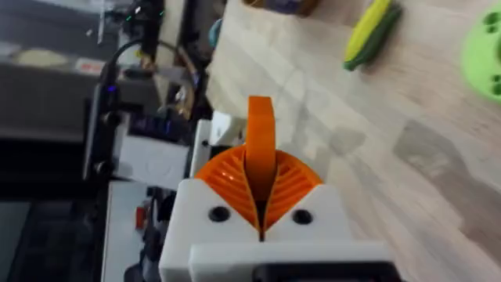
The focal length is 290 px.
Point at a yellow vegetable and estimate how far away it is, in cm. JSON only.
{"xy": [369, 29], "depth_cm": 33.0}
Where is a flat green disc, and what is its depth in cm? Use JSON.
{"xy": [484, 54], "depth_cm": 23.1}
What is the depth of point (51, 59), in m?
2.842
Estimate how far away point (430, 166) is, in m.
0.282
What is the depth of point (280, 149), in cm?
53.0
